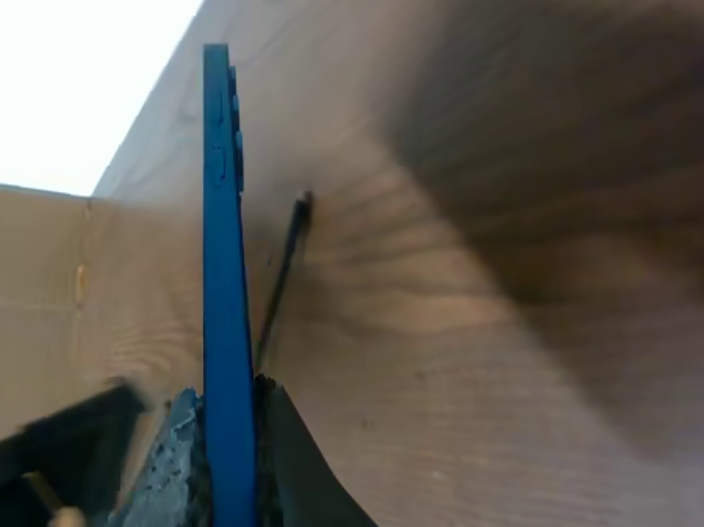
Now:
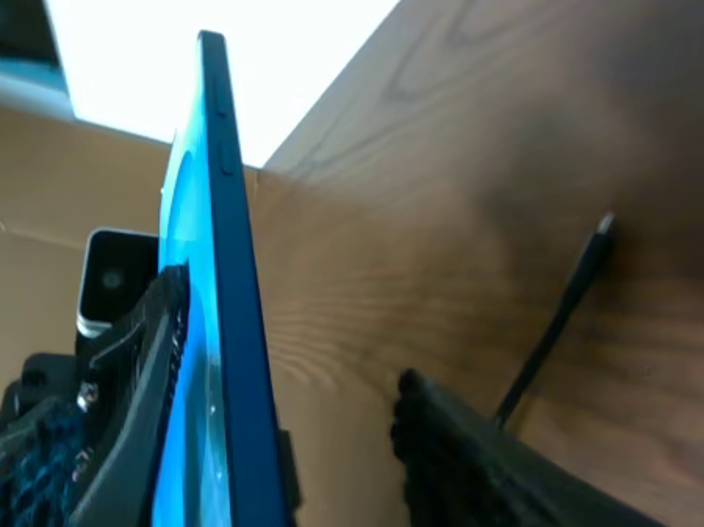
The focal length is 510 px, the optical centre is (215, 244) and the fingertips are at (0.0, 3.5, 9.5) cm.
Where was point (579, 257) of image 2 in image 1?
[290, 219]
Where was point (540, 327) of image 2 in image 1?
[280, 273]
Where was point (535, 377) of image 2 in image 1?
[283, 307]
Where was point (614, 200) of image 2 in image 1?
[305, 179]
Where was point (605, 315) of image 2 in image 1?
[308, 253]
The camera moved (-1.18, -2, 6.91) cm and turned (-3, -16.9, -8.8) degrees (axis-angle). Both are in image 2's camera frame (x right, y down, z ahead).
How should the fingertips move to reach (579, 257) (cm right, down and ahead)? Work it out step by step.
In image 1: (290, 219)
Lens distortion: small
Corrected for the turn = (290, 219) rotated by (3, 16.9, 8.8) degrees = (461, 214)
Parallax in x = 461 - 579 = -118 px
Pixels from centre = 461 - 215 = 246 px
Depth = (focal length × move right - pixels from centre × move ahead) / parallax = (510 × (-1.18) - 246 × 6.91) / (-118) = (-601.8 - 1699.86) / (-118) = -2301.66 / (-118) = 19.5 cm
Right of the camera ≈ 14.1 cm
Down from the camera ≈ 0.5 cm
Offset = (right, down, depth) - fingertips = (14.1, 0.5, 19.5) - (0.0, 3.5, 9.5) = (14.1, -3.0, 10.0) cm
If I closed now, would that point be between the fingertips? no
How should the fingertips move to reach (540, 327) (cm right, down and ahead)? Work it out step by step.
In image 1: (280, 273)
Lens distortion: small
Corrected for the turn = (280, 273) rotated by (3, 16.9, 8.8) degrees = (439, 270)
Parallax in x = 439 - 540 = -101 px
Pixels from centre = 439 - 215 = 224 px
Depth = (focal length × move right - pixels from centre × move ahead) / parallax = (510 × (-1.18) - 224 × 6.91) / (-101) = (-601.8 - 1547.84) / (-101) = -2149.64 / (-101) = 21.3 cm
Right of the camera = (x - centre x) × depth / focal length = (540 - 215) × 21.3 / 510 = 13.6 cm
Down from the camera = (y - centre y) × depth / focal length = (327 - 244) × 21.3 / 510 = 3.5 cm
Offset = (right, down, depth) - fingertips = (13.6, 3.5, 21.3) - (0.0, 3.5, 9.5) = (13.6, 0.0, 11.8) cm
If I closed now, would that point be between the fingertips? no
